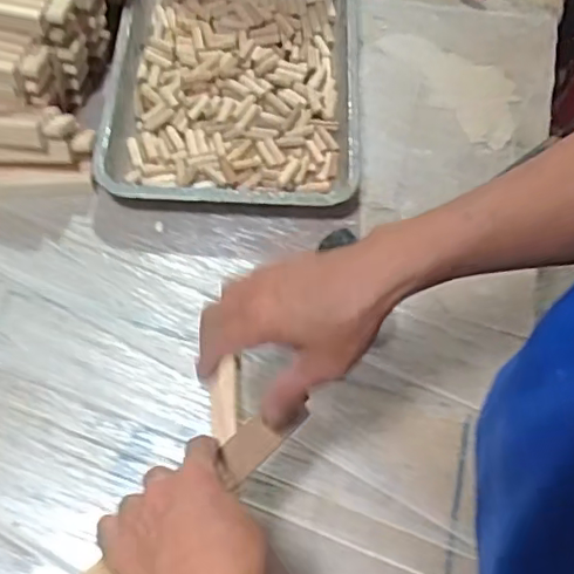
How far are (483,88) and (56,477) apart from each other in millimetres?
685

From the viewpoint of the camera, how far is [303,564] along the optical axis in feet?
1.99

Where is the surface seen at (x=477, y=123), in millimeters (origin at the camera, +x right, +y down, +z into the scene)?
(232, -203, 839)

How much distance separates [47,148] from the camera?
0.69 meters

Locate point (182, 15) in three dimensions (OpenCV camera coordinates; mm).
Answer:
(-137, -351, 846)

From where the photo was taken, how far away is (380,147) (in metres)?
0.81

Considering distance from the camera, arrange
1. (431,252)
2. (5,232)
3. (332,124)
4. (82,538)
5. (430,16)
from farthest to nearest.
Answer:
(430,16) → (332,124) → (5,232) → (82,538) → (431,252)

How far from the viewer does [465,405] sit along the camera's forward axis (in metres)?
0.69

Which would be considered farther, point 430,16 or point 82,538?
point 430,16

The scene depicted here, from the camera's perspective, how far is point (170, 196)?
716mm

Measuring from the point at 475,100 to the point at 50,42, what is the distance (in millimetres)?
520

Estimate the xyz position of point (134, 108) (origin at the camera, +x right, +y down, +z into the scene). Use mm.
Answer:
(-185, -215, 786)

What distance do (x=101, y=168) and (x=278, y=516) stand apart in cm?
39.9

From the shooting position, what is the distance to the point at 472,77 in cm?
87.9

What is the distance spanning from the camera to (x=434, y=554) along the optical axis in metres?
0.62

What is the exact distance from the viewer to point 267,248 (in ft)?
2.43

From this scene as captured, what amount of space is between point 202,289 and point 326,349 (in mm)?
285

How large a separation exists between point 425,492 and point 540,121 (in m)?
0.48

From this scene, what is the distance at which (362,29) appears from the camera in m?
0.88

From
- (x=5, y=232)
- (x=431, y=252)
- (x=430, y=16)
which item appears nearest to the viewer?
(x=431, y=252)

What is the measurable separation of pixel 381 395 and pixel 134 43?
51.7 centimetres

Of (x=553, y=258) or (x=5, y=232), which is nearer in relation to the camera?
(x=553, y=258)

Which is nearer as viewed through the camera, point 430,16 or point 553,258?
point 553,258
